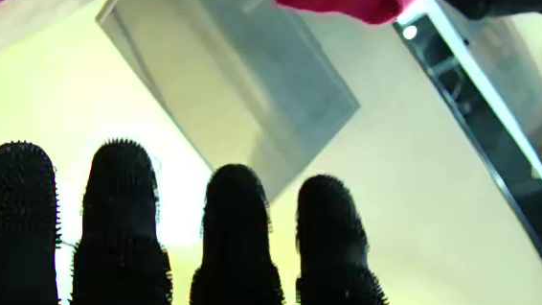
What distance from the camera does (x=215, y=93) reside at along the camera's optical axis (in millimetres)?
794

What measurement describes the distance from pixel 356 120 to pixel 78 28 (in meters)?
0.52

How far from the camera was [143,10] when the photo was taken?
29.02 inches

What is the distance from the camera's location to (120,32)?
71.0 centimetres

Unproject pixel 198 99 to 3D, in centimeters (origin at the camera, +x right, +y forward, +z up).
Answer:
(-10.8, 77.2, 8.0)

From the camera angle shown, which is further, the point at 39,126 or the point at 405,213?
the point at 405,213

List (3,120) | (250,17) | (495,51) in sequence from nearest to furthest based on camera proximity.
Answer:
1. (3,120)
2. (250,17)
3. (495,51)

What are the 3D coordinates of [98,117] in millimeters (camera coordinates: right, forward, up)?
(-226, 672, 46)

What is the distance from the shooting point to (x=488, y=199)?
1.15 metres

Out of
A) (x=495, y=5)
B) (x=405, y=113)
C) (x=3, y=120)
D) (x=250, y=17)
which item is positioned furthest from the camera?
(x=405, y=113)

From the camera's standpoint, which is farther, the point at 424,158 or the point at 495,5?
the point at 424,158

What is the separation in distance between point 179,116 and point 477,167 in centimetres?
71.0

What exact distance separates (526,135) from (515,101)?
10.4 cm

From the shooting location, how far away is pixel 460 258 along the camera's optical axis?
1.05 m

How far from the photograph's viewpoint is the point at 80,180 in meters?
0.65

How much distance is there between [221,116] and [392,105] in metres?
0.40

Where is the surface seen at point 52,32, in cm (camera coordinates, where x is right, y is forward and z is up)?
(-28.1, 65.1, 15.4)

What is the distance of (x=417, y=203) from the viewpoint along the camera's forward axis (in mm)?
1016

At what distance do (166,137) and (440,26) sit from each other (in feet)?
3.31

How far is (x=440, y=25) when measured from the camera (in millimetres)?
1455

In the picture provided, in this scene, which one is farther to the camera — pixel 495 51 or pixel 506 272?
pixel 495 51

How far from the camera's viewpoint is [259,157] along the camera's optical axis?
82.0 centimetres

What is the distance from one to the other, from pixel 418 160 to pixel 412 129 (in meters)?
0.06
